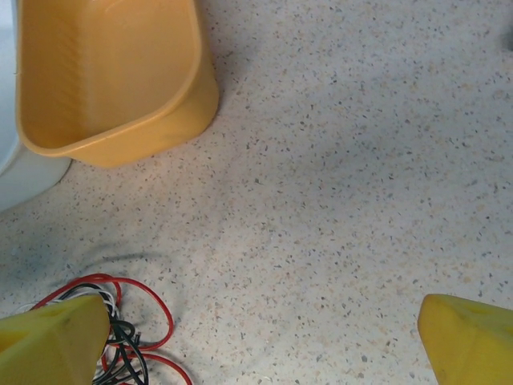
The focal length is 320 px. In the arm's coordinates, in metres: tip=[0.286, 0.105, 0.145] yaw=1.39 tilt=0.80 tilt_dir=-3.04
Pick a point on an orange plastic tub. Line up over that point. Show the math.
Orange plastic tub: pixel (116, 86)
Where the gripper would land: (316, 301)
Offset right in the image ≈ -0.184 m
Offset up in the image ≈ 0.206 m
Image right, in the arm's axes = (cos(yaw), sin(yaw)) = (cos(1.39), sin(1.39)) = (0.180, 0.984)
Image up, in the arm's axes = (-sin(yaw), cos(yaw)) = (-0.984, 0.180)
Move = offset right * image right + offset up * image up = -0.184 * (0.180, 0.984) + 0.206 * (-0.984, 0.180) = (-0.236, -0.144) m
Target = tip + move = (0.286, 0.105) + (-0.236, -0.144) = (0.050, -0.039) m
Distance to move = sqrt((-0.236)^2 + (-0.144)^2) = 0.276 m
Lined up before moving (within 0.02 m)? 0.276 >= 0.02, so no
